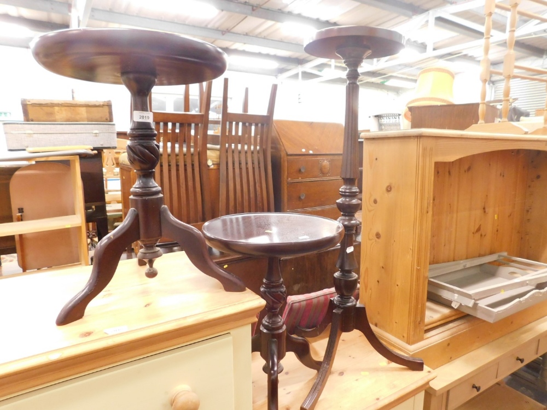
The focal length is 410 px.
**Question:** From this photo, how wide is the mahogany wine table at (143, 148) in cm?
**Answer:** 31.6 cm

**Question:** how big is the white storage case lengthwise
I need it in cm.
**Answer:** 45.5 cm

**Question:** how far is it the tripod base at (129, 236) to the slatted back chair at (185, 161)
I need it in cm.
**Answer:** 95.6 cm

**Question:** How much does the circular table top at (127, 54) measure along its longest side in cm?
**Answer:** 30.7 cm

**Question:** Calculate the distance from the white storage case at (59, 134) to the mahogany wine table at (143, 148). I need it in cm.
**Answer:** 120.9 cm

